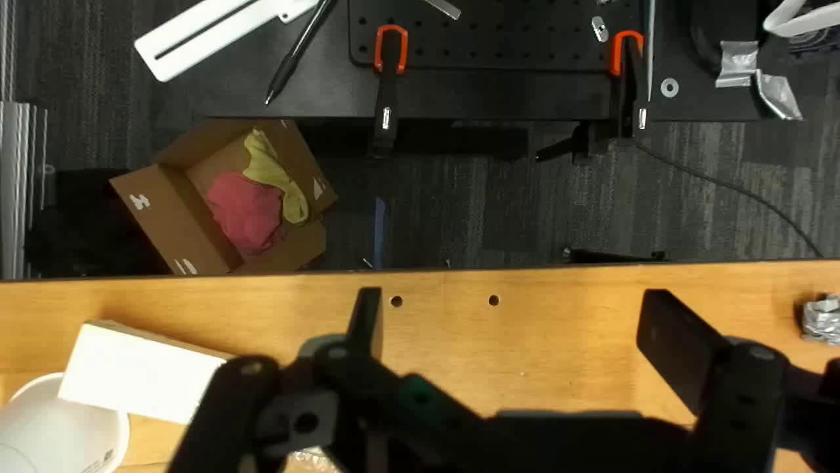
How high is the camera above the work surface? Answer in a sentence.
The camera is at 38.8cm.
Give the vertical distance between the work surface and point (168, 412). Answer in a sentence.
It's 2.0cm up.
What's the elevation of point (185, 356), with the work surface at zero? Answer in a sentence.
It's 2.1cm up.
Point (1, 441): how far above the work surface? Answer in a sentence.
It's 6.0cm up.
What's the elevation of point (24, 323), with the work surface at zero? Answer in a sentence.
Its height is 0.0cm.
